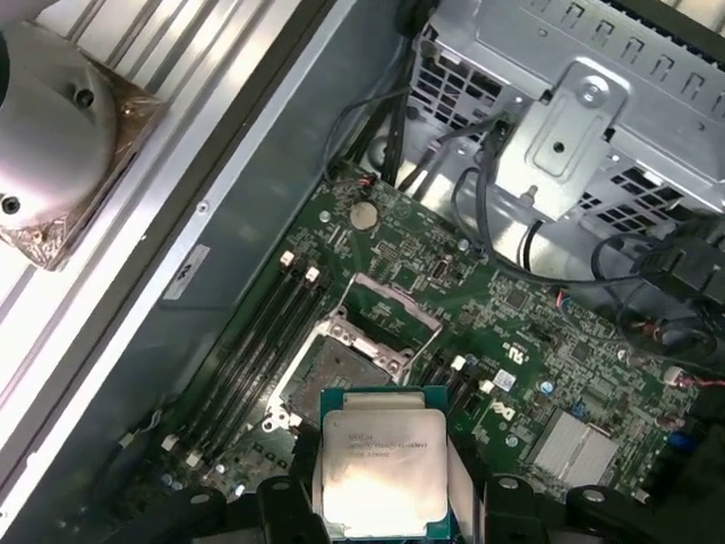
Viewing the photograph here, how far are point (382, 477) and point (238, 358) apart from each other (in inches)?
7.43

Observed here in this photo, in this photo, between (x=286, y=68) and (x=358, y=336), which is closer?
(x=286, y=68)

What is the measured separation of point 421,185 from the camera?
1.113ft

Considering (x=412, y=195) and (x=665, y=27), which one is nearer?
(x=665, y=27)

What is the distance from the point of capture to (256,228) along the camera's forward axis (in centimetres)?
26.5

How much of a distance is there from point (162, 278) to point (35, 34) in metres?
0.255

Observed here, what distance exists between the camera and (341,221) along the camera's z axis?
0.324 m

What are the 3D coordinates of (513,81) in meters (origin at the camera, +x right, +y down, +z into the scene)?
(0.085, -0.109, 0.247)

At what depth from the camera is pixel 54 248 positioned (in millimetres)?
340

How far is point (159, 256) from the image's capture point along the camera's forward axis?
0.173 metres

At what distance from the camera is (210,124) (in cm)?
35.4

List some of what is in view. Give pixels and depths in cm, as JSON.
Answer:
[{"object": "cpu", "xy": [383, 469], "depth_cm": 15.3}]

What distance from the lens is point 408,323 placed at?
0.318m

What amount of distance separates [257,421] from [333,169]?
0.605 feet

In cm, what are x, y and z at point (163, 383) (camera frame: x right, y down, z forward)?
(-12.4, 6.7, 28.2)

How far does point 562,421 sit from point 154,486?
286mm

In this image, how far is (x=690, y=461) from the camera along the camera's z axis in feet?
0.928

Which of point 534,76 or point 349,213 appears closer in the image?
point 534,76
